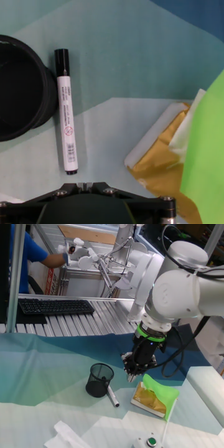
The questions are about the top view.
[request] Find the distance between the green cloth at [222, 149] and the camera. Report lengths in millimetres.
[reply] Around 272 millimetres
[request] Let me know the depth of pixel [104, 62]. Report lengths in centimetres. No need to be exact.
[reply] Around 33 centimetres
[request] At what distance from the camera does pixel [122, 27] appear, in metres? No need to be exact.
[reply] Around 0.33 metres
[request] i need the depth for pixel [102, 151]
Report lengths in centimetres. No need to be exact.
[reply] Around 33 centimetres
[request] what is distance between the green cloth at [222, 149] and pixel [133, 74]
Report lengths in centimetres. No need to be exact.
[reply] Around 13 centimetres
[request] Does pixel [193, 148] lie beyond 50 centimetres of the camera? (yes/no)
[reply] No
